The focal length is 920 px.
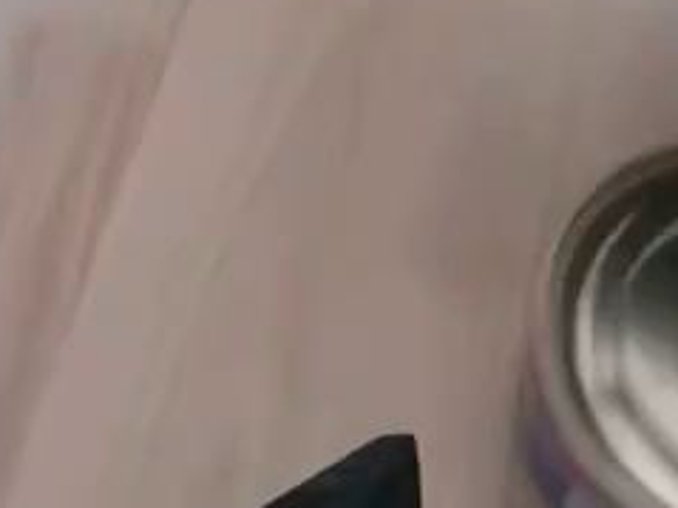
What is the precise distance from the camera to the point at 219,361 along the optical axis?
20.0 centimetres

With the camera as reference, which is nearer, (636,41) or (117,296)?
(117,296)

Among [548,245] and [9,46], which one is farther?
[9,46]

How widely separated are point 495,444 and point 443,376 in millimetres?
18

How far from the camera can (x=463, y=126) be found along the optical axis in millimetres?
227

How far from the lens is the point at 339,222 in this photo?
215mm

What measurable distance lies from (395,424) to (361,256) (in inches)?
1.57

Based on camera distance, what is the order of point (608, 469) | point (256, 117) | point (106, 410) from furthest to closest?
point (256, 117), point (106, 410), point (608, 469)

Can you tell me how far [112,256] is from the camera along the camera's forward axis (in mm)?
213

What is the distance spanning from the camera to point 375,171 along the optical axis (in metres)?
0.22

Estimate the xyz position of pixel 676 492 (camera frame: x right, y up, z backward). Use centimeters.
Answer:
(5.3, -3.8, -13.8)

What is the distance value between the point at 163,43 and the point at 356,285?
0.257ft

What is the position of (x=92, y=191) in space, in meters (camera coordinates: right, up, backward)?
(-0.052, 0.013, -0.221)

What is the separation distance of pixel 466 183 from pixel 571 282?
69mm

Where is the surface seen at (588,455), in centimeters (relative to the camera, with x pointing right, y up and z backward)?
(4.0, -3.2, -14.2)

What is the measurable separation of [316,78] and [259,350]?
2.82 inches

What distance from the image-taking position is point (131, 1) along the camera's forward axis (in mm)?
245

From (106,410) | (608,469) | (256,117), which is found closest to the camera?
(608,469)

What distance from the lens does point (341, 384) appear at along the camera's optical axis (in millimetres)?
197

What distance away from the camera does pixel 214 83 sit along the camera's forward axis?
0.766 ft

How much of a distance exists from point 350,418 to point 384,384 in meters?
0.01

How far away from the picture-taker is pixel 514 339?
7.89 inches
